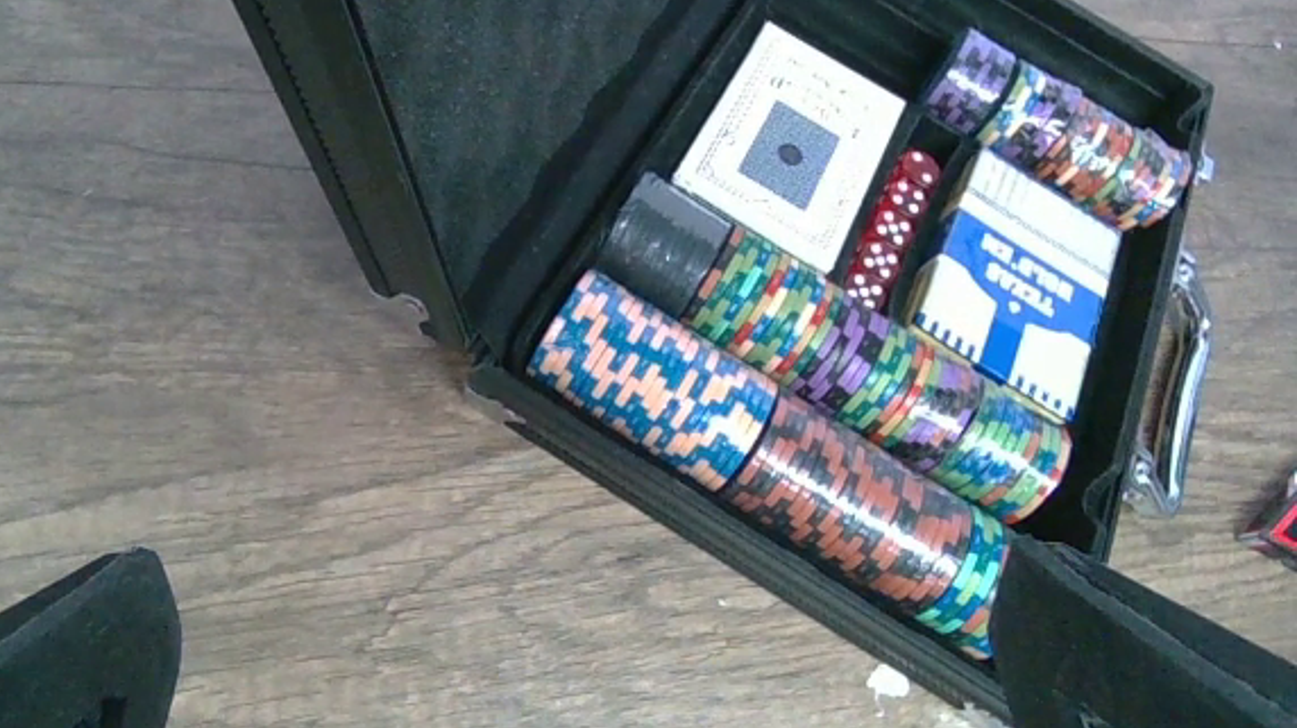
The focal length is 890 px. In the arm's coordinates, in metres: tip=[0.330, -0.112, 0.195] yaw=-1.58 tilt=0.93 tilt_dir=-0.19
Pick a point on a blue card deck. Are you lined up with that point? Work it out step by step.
Blue card deck: pixel (1014, 282)
Spot straight below the gripper: (445, 682)
Error right in the image ≈ 0.198 m
Error up in the image ≈ 0.134 m
Image right, in the arm's axes = (cos(yaw), sin(yaw)) = (cos(-1.58), sin(-1.58)) = (-0.009, -1.000)
Image up, in the arm's axes = (-sin(yaw), cos(yaw)) = (1.000, -0.009)
Move = error right × image right + error up × image up = 0.198 × (-0.009, -1.000) + 0.134 × (1.000, -0.009) = (0.132, -0.199) m
Goal = tip + move = (0.330, -0.112) + (0.132, -0.199) = (0.462, -0.311) m
Length of the move = √(0.132² + (-0.199)²) = 0.239 m
Lined up (within 0.02 m)? 0.239 ≥ 0.02, so no
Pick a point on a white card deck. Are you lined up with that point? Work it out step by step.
White card deck: pixel (787, 146)
Spot straight below the gripper: (445, 682)
Error right in the image ≈ 0.112 m
Error up in the image ≈ 0.180 m
Image right, in the arm's axes = (cos(yaw), sin(yaw)) = (cos(-1.58), sin(-1.58)) = (-0.009, -1.000)
Image up, in the arm's axes = (-sin(yaw), cos(yaw)) = (1.000, -0.009)
Move = error right × image right + error up × image up = 0.112 × (-0.009, -1.000) + 0.180 × (1.000, -0.009) = (0.179, -0.114) m
Goal = tip + move = (0.330, -0.112) + (0.179, -0.114) = (0.509, -0.226) m
Length of the move = √(0.179² + (-0.114)²) = 0.212 m
Lined up (within 0.02 m)? 0.212 ≥ 0.02, so no
